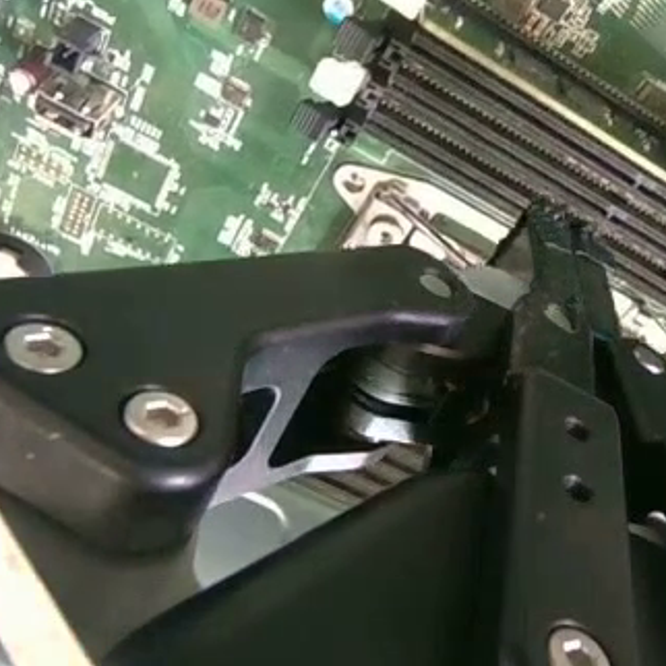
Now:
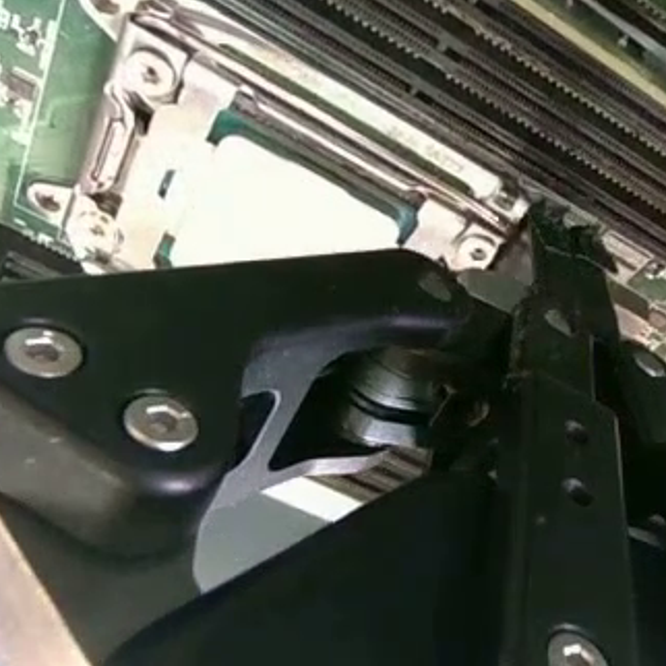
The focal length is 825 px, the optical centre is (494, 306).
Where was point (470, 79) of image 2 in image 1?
[623, 235]
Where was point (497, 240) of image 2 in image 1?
hidden
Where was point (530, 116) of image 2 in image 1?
[664, 259]
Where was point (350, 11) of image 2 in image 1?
[540, 191]
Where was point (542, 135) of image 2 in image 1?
out of view
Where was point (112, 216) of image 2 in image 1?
hidden
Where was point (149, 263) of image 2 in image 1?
hidden
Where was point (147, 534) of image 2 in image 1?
on the gripper
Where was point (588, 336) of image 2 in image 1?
on the gripper
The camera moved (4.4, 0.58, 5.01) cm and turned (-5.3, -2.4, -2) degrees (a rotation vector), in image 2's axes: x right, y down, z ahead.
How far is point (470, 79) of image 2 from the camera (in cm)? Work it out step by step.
In image 1: (623, 235)
Lens distortion: small
With the camera's turn undone = (623, 235) rotated by (5.3, 2.4, 2) degrees = (664, 162)
Shift in x = 664 - 470 = 194 px
Pixels from centre = 664 - 494 = 170 px
Depth = (focal length * move right - pixels from centre * move ahead) / shift = (825 * 4.4 - 170 * 5.01) / 194 = (3630 - 851.7) / 194 = 2778.3 / 194 = 14.3 cm
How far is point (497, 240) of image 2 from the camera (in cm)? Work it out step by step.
In image 1: hidden, so can't triangulate
Estimated depth ≈ 16.4 cm
